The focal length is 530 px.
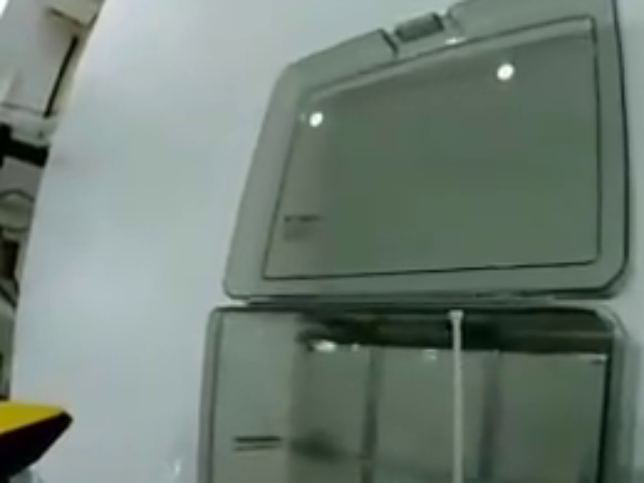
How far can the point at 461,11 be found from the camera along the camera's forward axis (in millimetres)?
186

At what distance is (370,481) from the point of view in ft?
0.644

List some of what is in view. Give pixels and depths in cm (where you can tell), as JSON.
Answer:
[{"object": "open plastic box", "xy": [229, 469], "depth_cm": 21.0}, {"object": "hinged lid", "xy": [444, 147], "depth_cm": 18.5}, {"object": "clear divider", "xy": [456, 392]}]

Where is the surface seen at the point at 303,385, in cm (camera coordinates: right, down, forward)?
(-1.0, 6.5, 23.4)

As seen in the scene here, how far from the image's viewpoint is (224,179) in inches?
12.86

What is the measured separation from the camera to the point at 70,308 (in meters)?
0.496

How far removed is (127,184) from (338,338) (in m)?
0.303

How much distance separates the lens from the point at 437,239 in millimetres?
172

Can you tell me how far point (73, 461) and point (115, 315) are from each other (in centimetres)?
16.6

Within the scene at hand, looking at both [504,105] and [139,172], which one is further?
[139,172]

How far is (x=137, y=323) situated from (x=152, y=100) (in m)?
0.209

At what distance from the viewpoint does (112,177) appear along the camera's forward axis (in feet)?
1.581

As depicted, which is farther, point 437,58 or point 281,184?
point 281,184

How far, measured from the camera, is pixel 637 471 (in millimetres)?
128

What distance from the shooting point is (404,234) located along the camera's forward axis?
0.599 ft

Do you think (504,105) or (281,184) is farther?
(281,184)

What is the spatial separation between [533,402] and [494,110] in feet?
0.338

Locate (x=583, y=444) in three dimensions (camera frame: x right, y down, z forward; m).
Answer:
(0.080, 0.065, 0.141)
